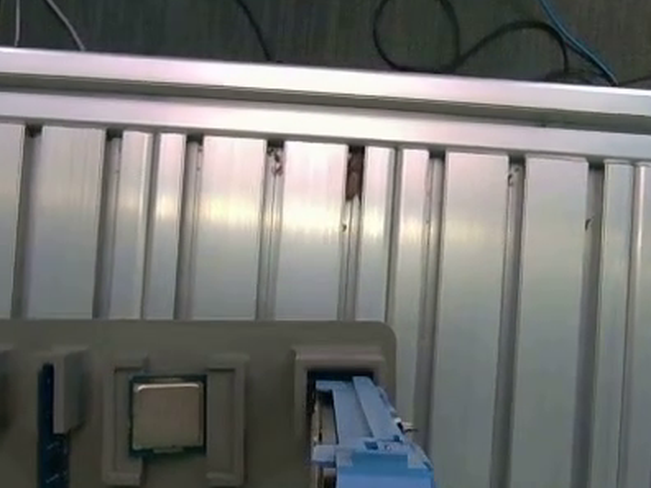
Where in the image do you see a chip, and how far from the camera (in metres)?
(166, 413), 0.295 metres

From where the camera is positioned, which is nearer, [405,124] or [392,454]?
[392,454]

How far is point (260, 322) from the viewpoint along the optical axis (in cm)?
30.8

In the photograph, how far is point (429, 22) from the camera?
3.951 feet

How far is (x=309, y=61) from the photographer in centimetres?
119.6

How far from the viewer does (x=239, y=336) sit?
0.306 meters

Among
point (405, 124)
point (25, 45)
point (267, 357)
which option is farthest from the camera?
point (25, 45)

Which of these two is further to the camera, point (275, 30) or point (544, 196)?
point (275, 30)

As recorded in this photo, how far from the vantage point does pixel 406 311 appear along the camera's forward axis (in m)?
0.319

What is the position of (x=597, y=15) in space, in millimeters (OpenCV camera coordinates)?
(499, -418, 1211)

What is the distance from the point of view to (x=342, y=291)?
32.2cm

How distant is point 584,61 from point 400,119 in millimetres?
1016

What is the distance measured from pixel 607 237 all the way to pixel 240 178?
184 millimetres

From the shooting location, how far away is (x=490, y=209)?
1.063 ft

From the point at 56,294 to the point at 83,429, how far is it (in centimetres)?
6.7

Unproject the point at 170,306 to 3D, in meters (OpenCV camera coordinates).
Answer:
(-0.076, 0.031, 0.317)

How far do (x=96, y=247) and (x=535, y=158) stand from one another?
221mm

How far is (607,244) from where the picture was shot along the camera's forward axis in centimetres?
32.3
